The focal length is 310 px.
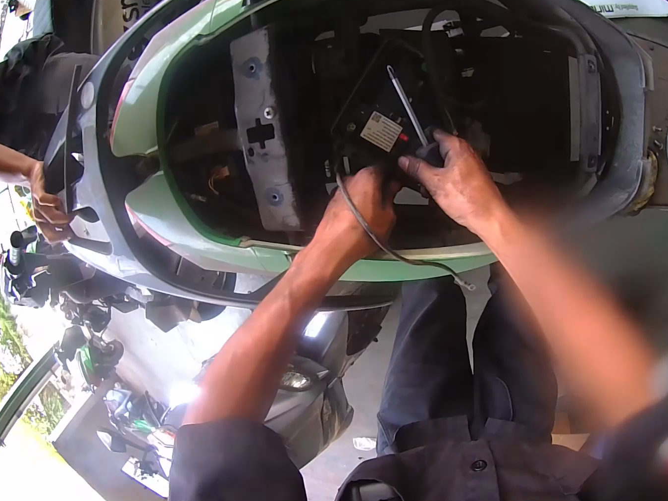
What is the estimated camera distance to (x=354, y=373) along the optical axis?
1.762m

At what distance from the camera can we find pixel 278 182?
0.988ft

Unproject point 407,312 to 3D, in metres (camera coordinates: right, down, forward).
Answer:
(0.157, 0.135, 0.639)

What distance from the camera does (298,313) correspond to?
0.265 m

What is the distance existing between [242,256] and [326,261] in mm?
155

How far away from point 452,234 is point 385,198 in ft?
0.579

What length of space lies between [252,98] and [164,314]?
0.812 metres

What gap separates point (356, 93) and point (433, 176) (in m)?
0.139

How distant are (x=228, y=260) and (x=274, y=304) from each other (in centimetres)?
16.1

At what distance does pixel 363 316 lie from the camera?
1230 millimetres

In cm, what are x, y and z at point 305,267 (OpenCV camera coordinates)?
(-2.6, 1.5, 27.4)

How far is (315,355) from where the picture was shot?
0.932 m

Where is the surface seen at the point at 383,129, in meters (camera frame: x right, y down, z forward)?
(0.053, -0.137, 0.321)

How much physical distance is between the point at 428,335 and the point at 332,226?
0.357 m

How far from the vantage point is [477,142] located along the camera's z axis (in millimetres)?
470

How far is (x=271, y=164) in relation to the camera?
0.967 feet

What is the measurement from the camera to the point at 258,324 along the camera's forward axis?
0.861ft

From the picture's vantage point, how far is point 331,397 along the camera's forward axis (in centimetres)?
87.8
